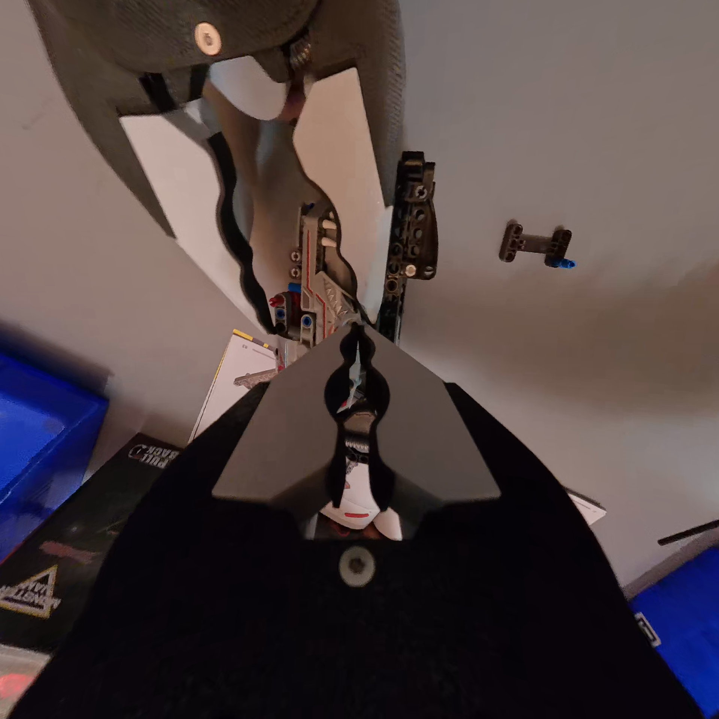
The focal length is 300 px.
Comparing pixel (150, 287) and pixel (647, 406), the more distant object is pixel (647, 406).
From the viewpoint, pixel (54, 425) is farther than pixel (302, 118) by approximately 4 inches.
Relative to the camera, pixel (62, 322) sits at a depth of 9 inches.
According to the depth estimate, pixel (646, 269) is 8 inches from the camera.
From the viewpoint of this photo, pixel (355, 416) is 8 inches away.
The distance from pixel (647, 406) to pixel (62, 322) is 18 inches.
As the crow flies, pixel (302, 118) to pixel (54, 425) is 10 inches.
